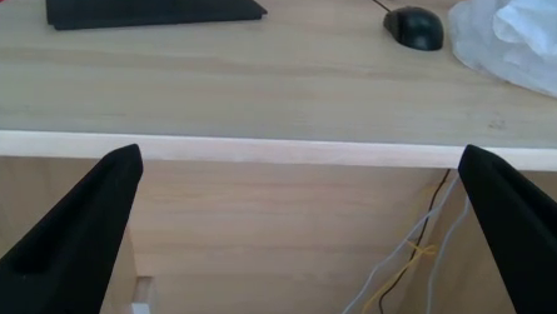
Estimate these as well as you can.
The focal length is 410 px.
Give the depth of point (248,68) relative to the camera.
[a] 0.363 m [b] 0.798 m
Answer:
a
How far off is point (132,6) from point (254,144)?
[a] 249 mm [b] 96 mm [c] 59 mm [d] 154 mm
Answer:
a
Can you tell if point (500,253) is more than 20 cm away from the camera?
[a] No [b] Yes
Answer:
a
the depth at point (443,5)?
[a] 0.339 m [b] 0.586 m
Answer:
b
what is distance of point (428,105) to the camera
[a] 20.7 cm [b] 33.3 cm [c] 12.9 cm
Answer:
b
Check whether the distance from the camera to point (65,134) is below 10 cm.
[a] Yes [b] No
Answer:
b
